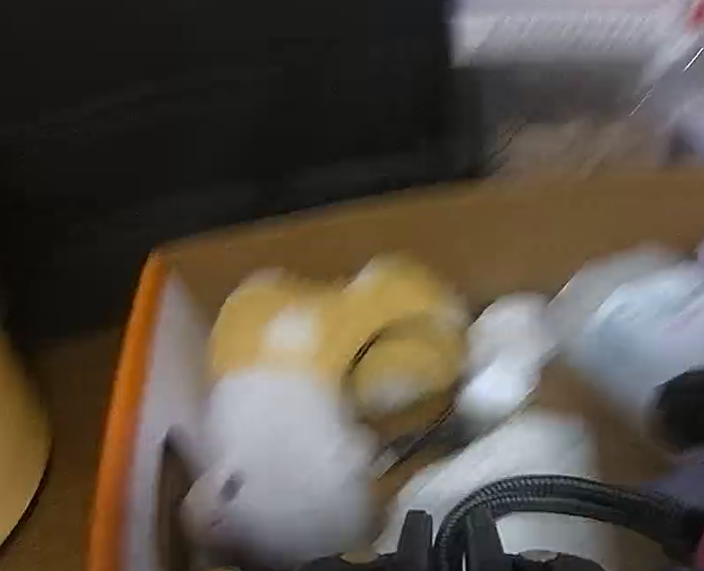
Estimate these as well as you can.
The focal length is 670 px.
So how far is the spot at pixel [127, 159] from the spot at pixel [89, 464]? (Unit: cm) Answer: 14.3 centimeters
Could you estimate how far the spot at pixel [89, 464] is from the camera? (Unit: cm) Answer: 27.6 centimeters
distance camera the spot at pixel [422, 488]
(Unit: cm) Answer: 22.3 centimeters
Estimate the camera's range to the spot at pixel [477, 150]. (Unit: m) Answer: 0.331 meters
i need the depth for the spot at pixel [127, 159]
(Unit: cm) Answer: 31.0 centimeters
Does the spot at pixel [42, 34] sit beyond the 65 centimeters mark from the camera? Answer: Nope
